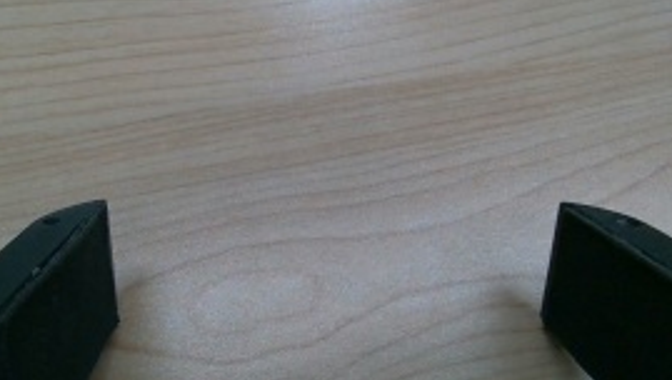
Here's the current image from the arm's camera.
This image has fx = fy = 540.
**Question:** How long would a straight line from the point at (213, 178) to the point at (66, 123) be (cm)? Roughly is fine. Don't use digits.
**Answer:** Four centimetres

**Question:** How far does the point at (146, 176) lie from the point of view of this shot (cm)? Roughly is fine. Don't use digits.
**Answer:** Twelve centimetres

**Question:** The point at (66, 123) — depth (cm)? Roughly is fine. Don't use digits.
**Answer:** Twelve centimetres

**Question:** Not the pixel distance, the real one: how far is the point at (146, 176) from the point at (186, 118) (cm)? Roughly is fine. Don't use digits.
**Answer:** Two centimetres

